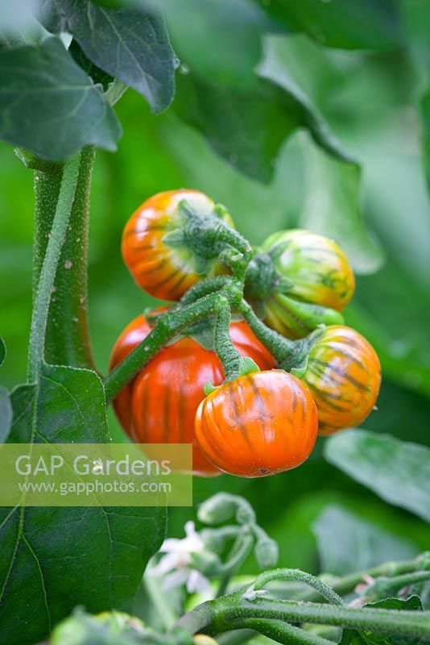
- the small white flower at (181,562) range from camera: 51.1 cm
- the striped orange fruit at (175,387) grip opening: 5.6 cm
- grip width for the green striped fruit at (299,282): 3.5 cm
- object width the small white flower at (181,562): 2.3 cm
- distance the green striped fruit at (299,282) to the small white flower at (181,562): 13.6 cm
